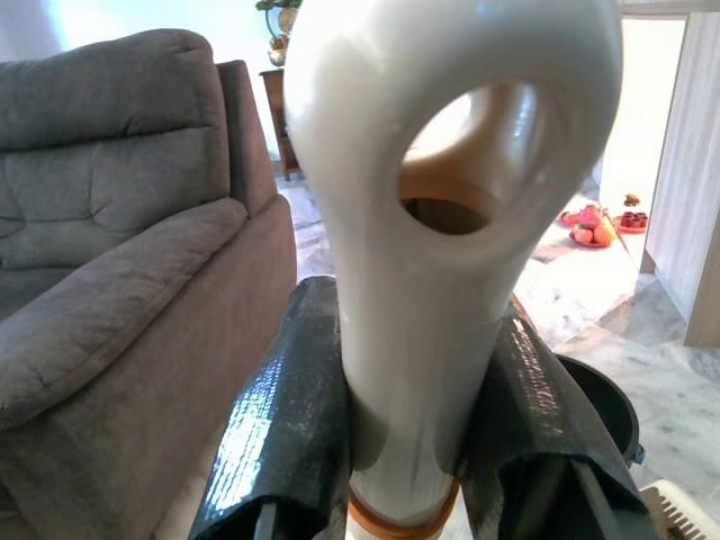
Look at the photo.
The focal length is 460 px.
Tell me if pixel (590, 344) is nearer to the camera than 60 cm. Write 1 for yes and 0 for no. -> 0
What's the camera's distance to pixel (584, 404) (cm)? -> Approximately 7.8 cm.
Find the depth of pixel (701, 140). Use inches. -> Approximately 42.9 in.
